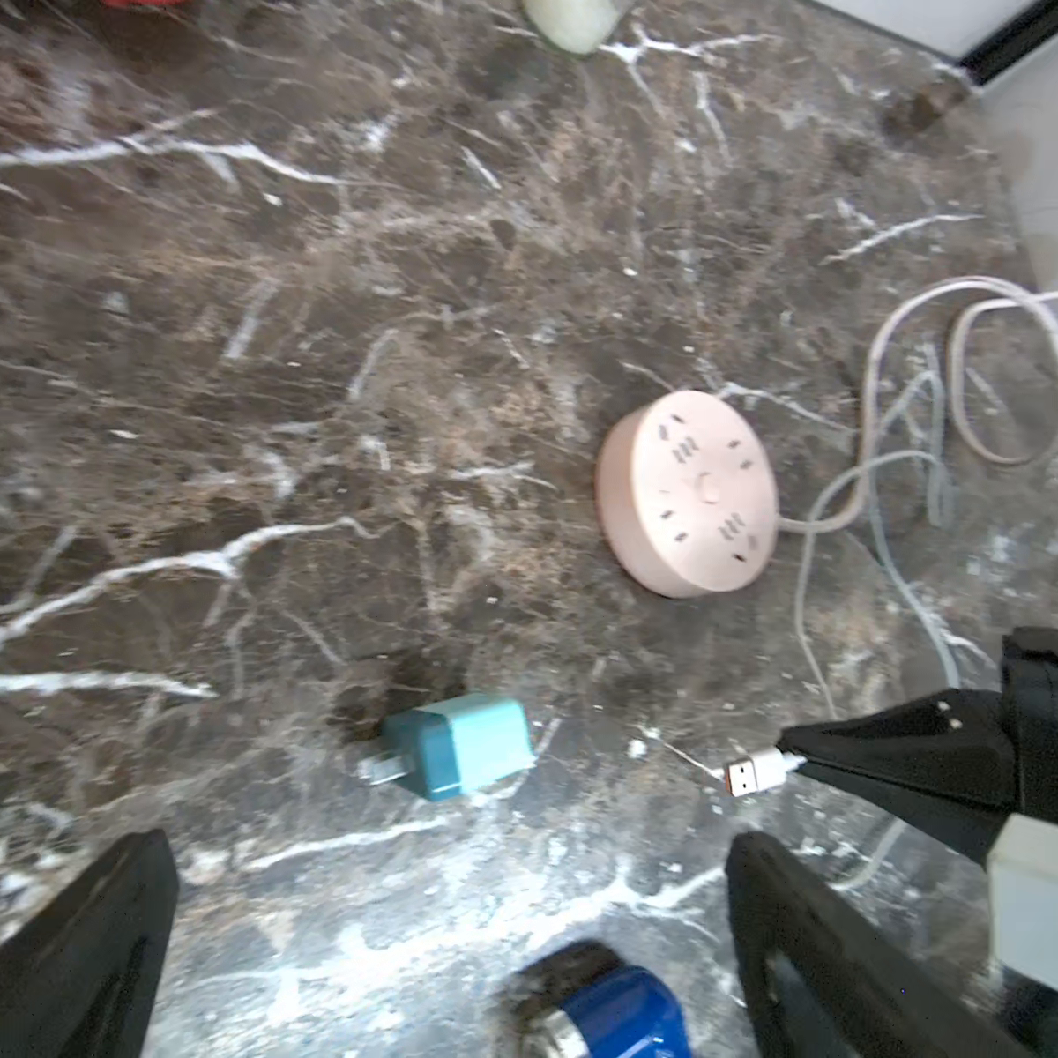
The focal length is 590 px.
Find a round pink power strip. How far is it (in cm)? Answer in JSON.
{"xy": [689, 509], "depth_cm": 30.1}
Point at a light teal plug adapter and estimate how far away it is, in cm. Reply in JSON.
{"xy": [454, 743], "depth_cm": 21.6}
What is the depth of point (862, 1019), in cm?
6.5
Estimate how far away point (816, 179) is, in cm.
45.8
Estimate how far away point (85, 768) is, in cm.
20.4
